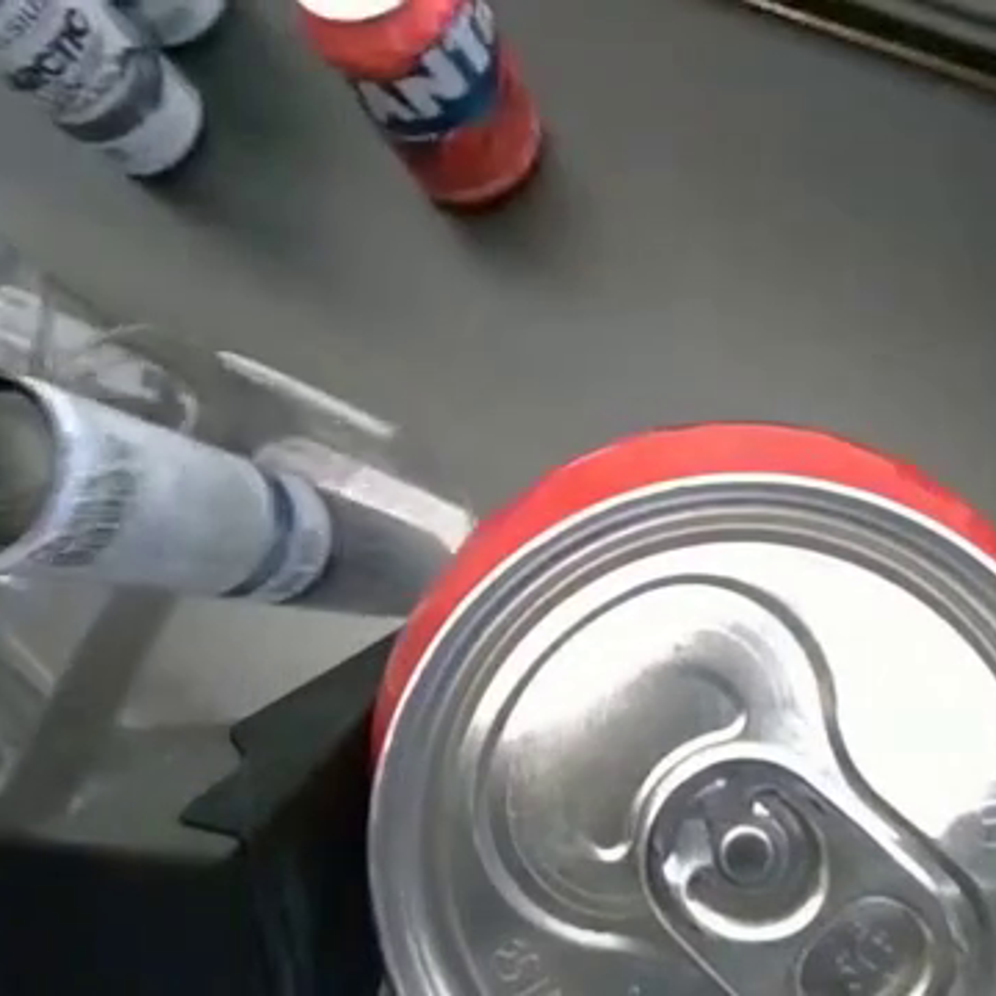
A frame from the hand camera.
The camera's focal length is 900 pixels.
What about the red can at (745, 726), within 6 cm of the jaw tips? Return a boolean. True
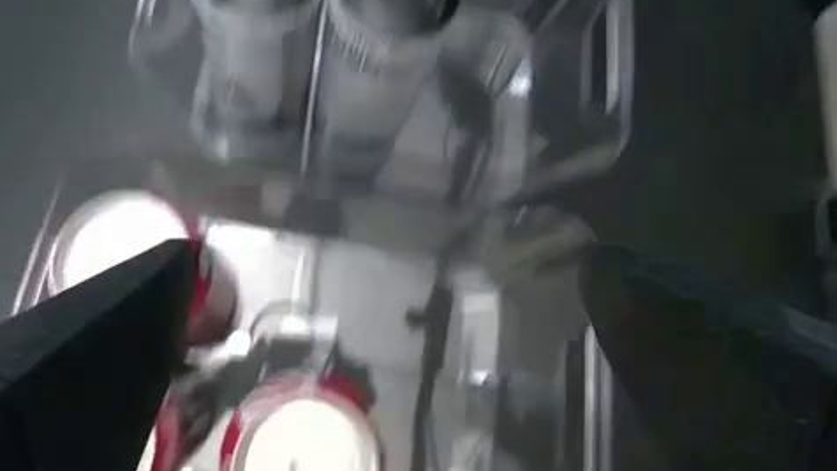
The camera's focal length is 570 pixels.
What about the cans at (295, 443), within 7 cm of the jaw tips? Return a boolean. False
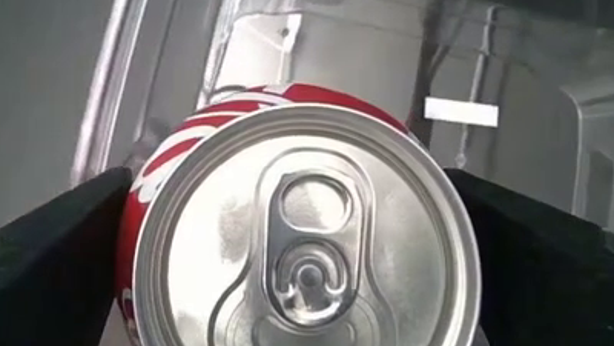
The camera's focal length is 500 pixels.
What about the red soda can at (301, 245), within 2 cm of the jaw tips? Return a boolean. False
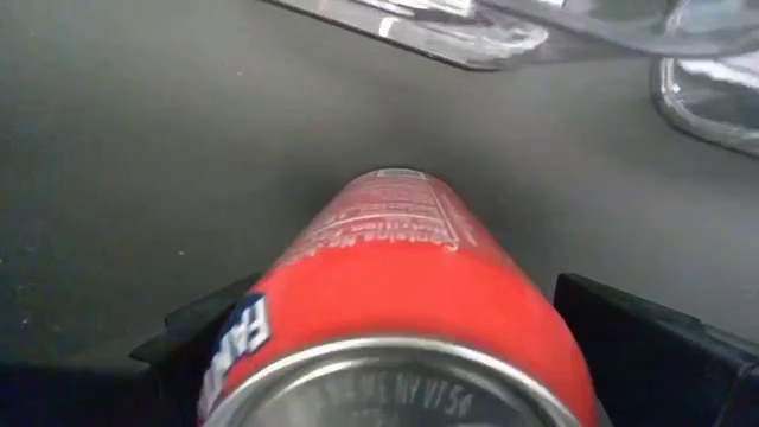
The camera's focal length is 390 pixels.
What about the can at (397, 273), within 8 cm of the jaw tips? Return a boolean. True
